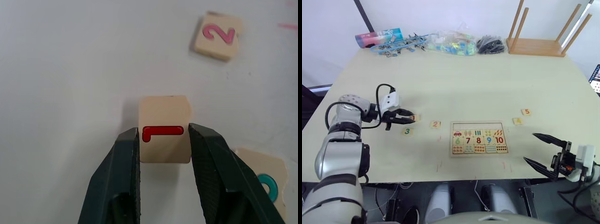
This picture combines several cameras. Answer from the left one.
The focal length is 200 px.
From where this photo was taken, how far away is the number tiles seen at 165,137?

roughly 98 mm

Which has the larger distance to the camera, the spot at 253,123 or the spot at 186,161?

the spot at 253,123

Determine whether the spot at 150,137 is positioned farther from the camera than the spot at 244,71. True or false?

false

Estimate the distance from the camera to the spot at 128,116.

roughly 124 mm

